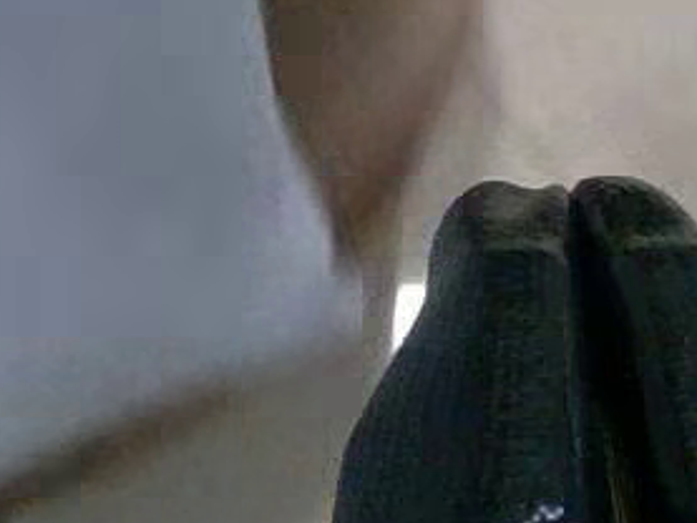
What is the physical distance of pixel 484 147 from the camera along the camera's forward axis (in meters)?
0.978

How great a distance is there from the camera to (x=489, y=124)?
0.993 meters

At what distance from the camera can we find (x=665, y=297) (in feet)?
0.231

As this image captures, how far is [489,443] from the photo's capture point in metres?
0.061

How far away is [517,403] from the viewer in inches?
2.49

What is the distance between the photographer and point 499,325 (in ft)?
0.223

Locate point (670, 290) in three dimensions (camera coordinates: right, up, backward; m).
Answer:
(0.023, -0.002, -0.071)

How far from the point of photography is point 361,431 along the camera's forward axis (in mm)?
69

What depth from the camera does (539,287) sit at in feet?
0.233

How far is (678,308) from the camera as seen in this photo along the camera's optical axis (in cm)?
7.0
